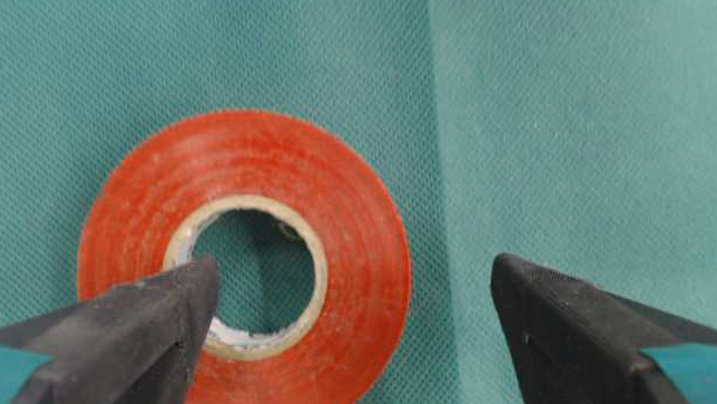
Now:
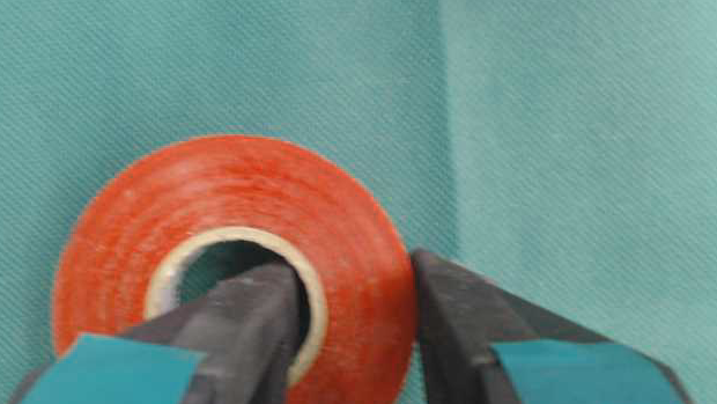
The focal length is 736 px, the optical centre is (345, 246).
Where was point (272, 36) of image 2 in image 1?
[271, 30]
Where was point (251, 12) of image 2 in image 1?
[251, 7]
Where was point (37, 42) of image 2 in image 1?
[51, 34]
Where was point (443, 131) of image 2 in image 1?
[430, 119]
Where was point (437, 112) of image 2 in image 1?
[425, 102]
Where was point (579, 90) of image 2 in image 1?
[557, 82]
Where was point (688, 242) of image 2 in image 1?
[657, 223]
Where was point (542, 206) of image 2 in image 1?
[522, 189]
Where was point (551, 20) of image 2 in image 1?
[530, 16]
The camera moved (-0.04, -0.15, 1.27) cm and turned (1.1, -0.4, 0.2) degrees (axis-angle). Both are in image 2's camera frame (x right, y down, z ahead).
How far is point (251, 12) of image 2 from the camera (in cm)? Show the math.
Same point in image 1: (251, 7)
Lens distortion: small
Corrected for the turn = (251, 7) rotated by (-1.1, 0.4, -0.2) degrees = (256, 23)
Disparity in y = 23 - 12 = 11 px
Pixels from centre = 23 - 246 = -223 px
Depth = (focal length * move down - pixels from centre * move ahead) / disparity = (736 * (-0.15) - (-223) * 1.27) / 11 = (-110.4 - (-283.21)) / 11 = 172.81 / 11 = 15.7 cm
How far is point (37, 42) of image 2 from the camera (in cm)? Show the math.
Same point in image 1: (51, 34)
Lens distortion: small
Corrected for the turn = (51, 34) rotated by (-1.1, 0.4, -0.2) degrees = (58, 51)
Disparity in x = 58 - 37 = 21 px
Pixels from centre = 58 - 345 = -287 px
Depth = (focal length * move right - pixels from centre * move ahead) / disparity = (736 * (-0.04) - (-287) * 1.27) / 21 = (-29.44 - (-364.49)) / 21 = 335.05 / 21 = 16.0 cm
